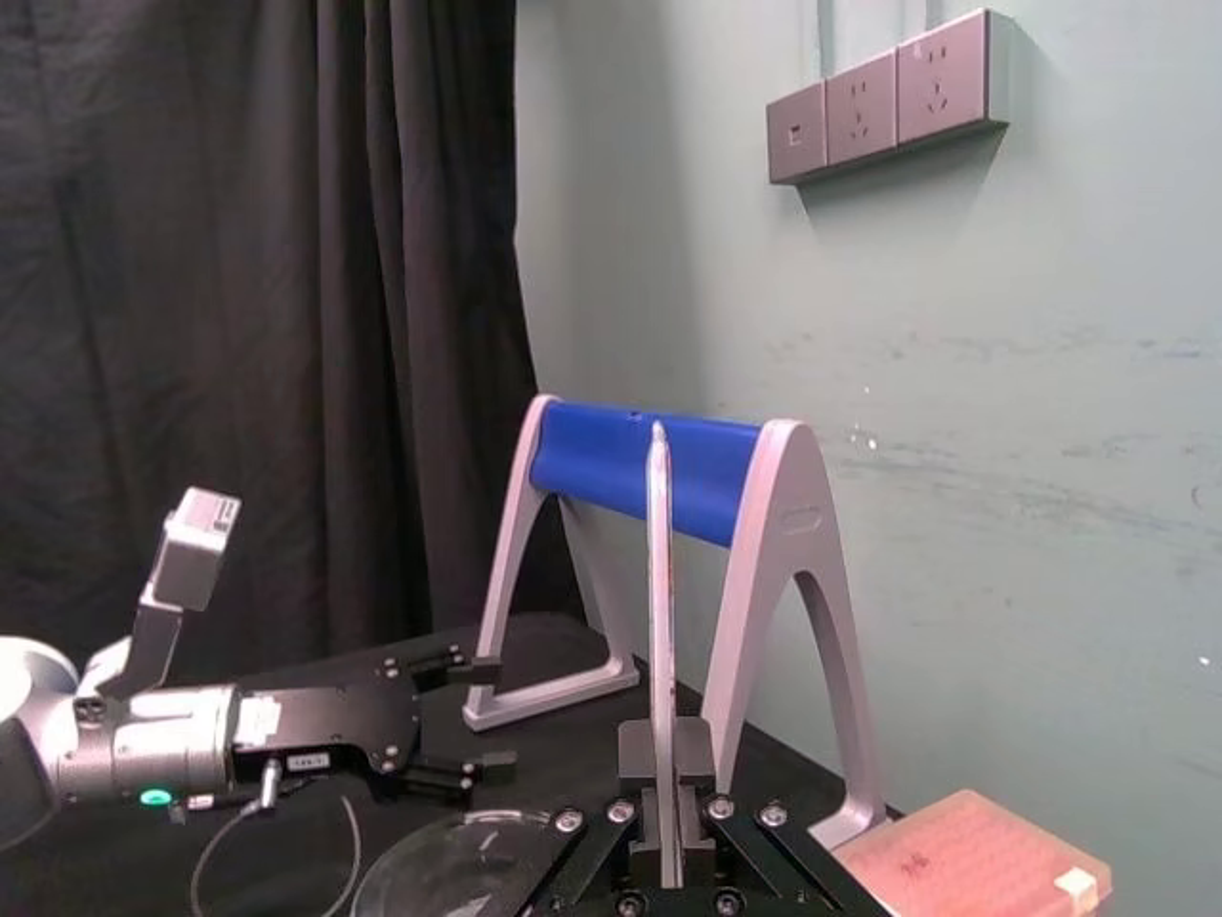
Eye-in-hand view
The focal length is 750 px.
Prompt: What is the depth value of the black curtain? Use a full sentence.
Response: In this image, the depth of the black curtain is roughly 112.8 cm.

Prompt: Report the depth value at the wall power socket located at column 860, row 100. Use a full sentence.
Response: The camera is separated from the wall power socket located at column 860, row 100 by 71.8 cm.

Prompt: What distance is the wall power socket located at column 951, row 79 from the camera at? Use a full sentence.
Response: Relative to the camera, the wall power socket located at column 951, row 79 sits at a depth of 63.5 cm.

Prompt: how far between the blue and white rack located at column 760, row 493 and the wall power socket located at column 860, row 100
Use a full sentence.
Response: Taking depth into account, the blue and white rack located at column 760, row 493 and the wall power socket located at column 860, row 100 are 52.1 cm apart.

